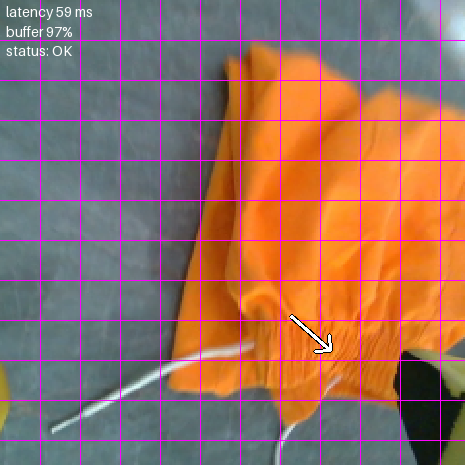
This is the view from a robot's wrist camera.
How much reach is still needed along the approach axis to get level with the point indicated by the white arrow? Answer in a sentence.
Along the gripper's pointing direction, the point indicated by the white arrow lies ahead of the fingertips by 131 millimetres.
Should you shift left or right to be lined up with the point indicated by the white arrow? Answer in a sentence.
To center on the point indicated by the white arrow, the arm must translate right.
